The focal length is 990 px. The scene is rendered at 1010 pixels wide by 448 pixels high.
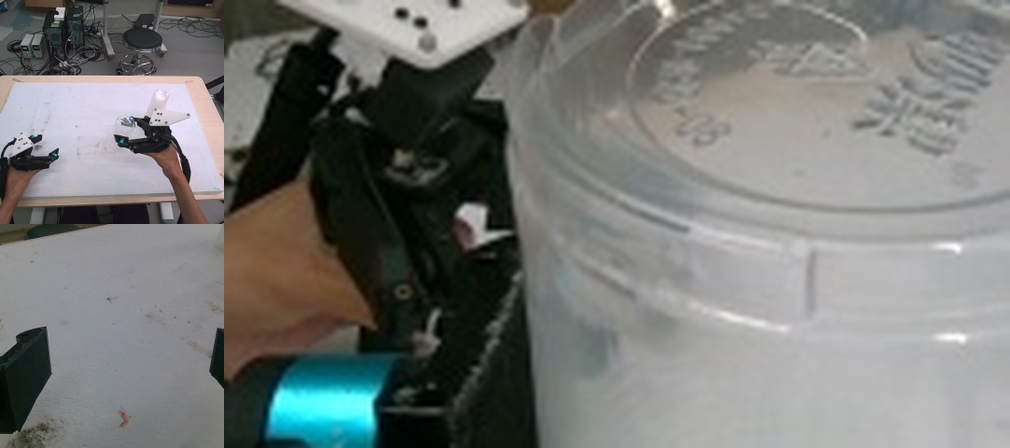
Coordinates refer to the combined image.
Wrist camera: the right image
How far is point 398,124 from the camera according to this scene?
0.344 m

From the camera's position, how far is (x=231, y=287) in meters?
0.376

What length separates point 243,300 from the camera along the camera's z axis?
0.377 metres

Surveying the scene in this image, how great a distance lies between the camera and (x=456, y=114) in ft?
1.208

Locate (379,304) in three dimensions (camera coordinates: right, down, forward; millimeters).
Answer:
(-77, 27, 332)

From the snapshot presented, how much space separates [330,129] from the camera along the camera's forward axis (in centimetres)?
35.1

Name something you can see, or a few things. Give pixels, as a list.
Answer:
- clear plastic cup (858,368)

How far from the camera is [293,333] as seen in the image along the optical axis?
15.31 inches

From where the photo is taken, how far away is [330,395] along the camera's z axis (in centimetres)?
7.8

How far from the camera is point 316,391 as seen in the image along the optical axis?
7.8cm
